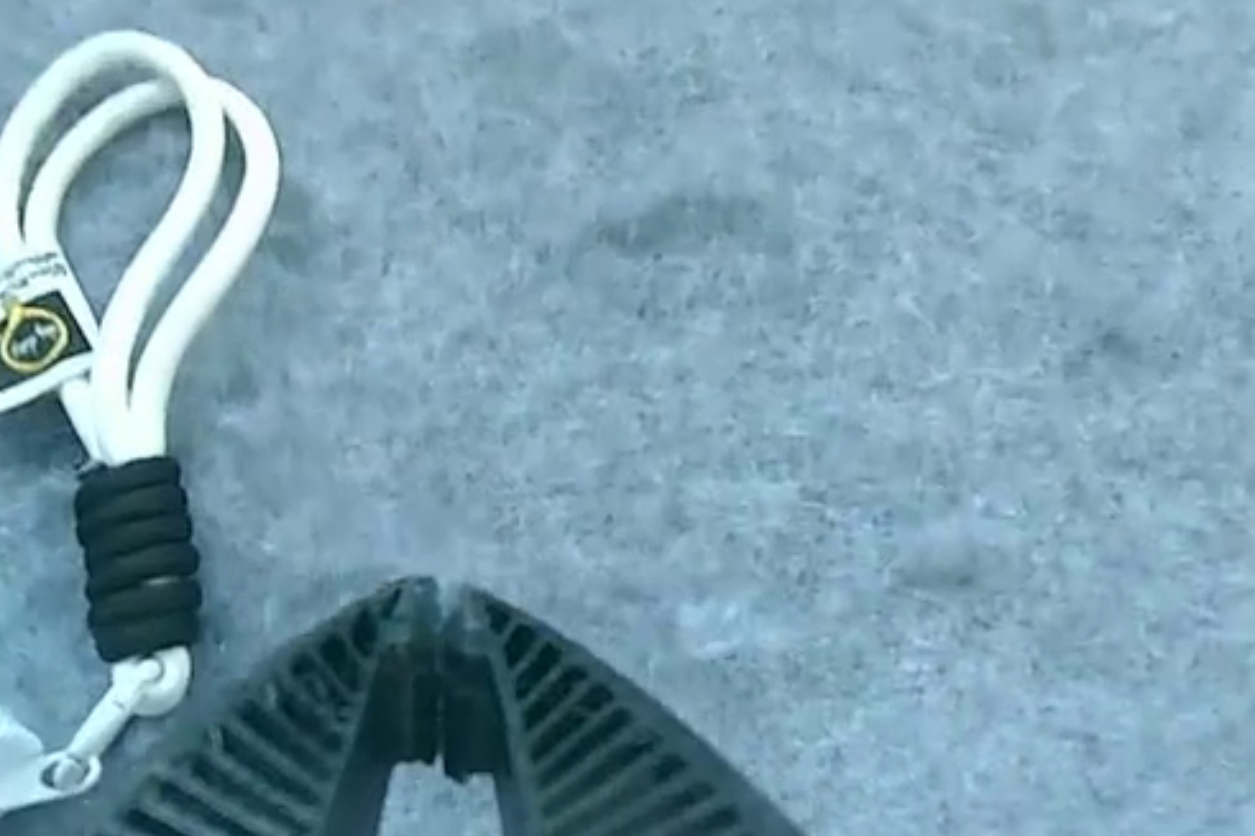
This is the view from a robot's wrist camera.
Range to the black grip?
about 7.1 in
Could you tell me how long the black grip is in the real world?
about 1.2 in
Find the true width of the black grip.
about 0.7 in
